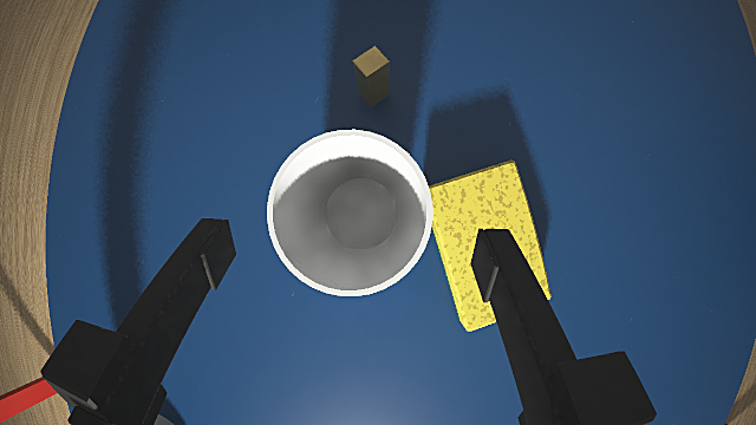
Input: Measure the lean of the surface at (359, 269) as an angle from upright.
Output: 9 deg
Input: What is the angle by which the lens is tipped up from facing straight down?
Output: 2 deg
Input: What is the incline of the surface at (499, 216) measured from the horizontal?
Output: 0 deg
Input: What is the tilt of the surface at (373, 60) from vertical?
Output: 89 deg
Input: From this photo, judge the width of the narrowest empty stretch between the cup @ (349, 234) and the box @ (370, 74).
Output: 1.7 inches
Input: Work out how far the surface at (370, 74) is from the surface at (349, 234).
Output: 4.4 inches
